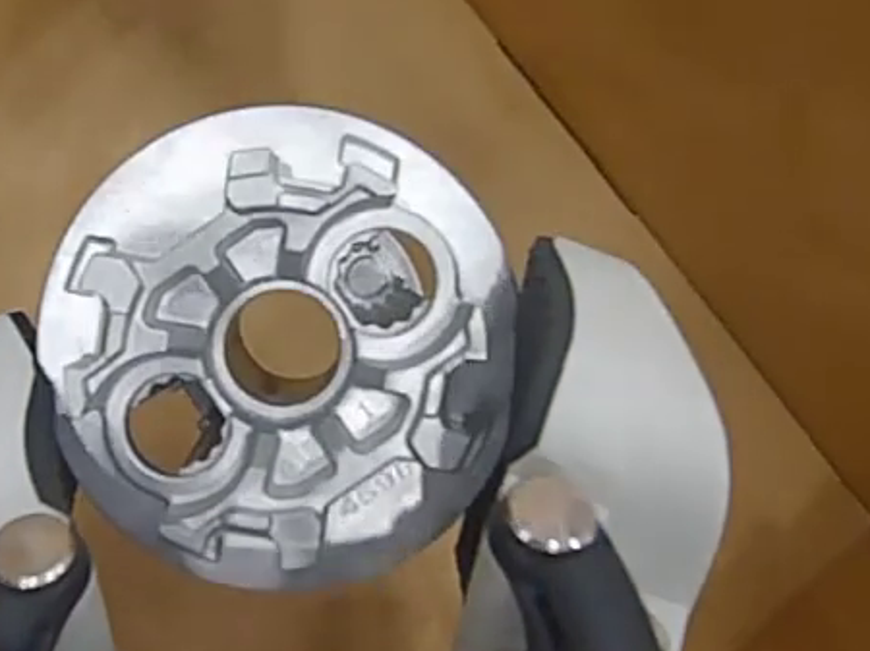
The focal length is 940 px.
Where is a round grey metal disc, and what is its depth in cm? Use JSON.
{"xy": [323, 483], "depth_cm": 10.8}
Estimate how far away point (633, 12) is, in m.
0.181
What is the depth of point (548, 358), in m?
0.100
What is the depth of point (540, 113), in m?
0.247
